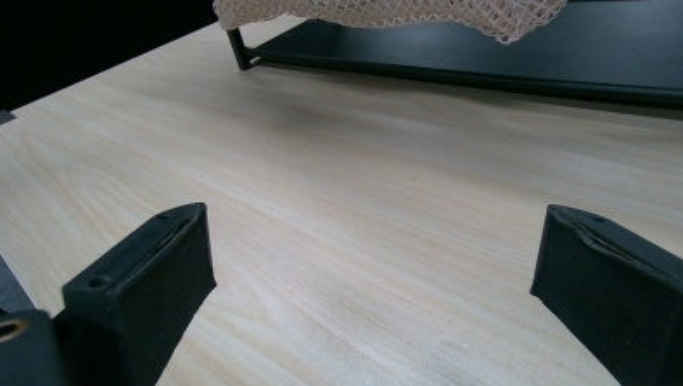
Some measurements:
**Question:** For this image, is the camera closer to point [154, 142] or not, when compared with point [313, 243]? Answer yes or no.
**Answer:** no

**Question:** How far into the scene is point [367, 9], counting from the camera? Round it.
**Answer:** 22 cm

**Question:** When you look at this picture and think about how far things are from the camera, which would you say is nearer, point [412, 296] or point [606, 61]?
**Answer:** point [412, 296]

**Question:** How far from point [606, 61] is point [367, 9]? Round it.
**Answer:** 17 cm

